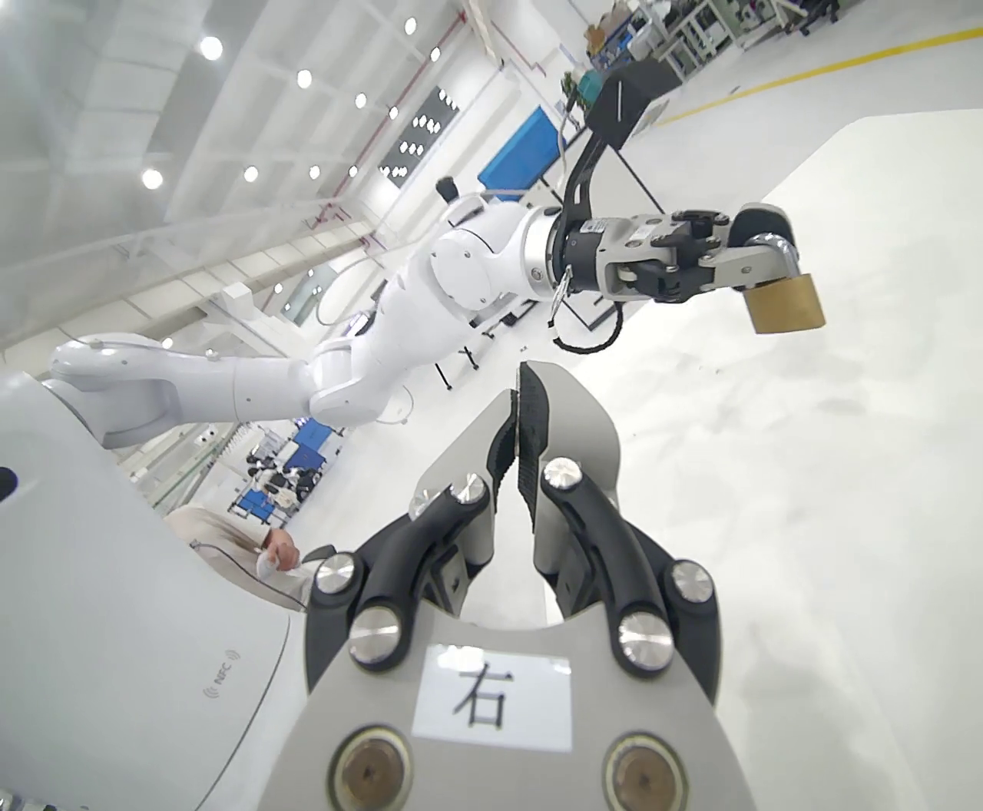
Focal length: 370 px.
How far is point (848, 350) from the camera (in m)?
0.258
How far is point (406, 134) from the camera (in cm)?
541.4
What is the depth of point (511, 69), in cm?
500.3
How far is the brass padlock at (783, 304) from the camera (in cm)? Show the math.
Real size ≈ 3.3 cm
Endpoints: (777, 281), (790, 331)
Apparent size = √((790 − 777)² + (331 − 281)²) = 52 px
Distance = focal length × real size / apparent size = 370 × 3.3 / 52 = 23.5 cm
